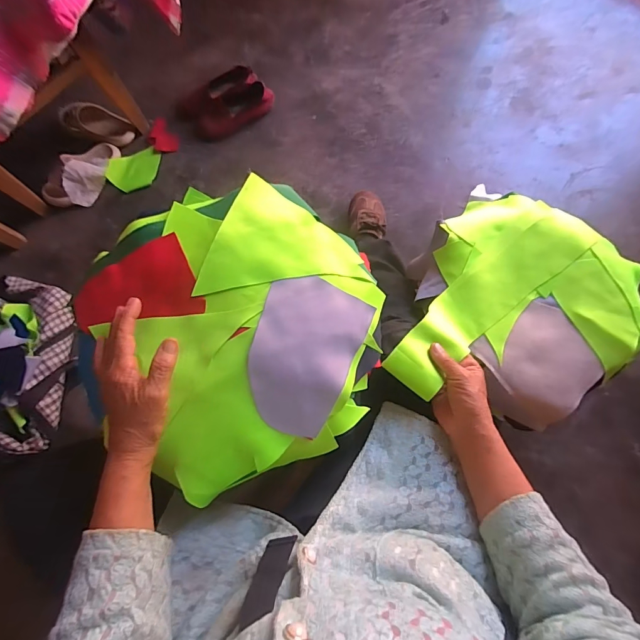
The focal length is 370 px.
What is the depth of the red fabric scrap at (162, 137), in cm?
104.6
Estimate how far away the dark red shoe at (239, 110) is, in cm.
103.7
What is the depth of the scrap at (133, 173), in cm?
105.2
